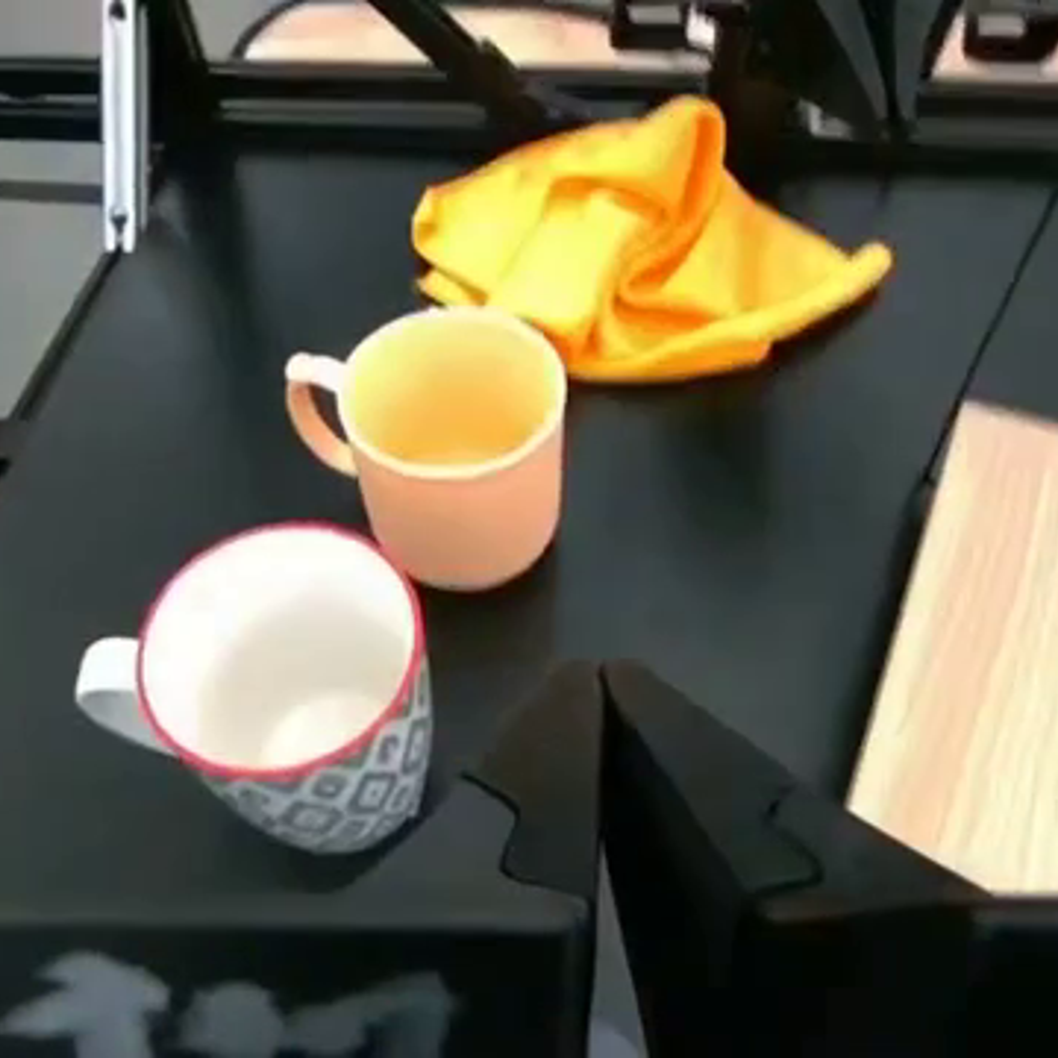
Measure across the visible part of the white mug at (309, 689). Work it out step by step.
True span ~ 8.4 cm
Edge pixels: (136, 689), (427, 689)
Apparent span = 427 - 136 = 291 px
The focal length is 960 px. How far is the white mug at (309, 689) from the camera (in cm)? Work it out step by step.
Distance from the camera = focal length * true span / apparent span = 960 * 8.4 / 291 = 27.7 cm
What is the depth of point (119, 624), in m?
0.41
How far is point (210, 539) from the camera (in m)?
0.44
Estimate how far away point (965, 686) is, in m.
0.33
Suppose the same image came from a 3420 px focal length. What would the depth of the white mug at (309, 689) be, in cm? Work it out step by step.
Distance from the camera = focal length * true span / apparent span = 3420 * 8.4 / 291 = 98.7 cm
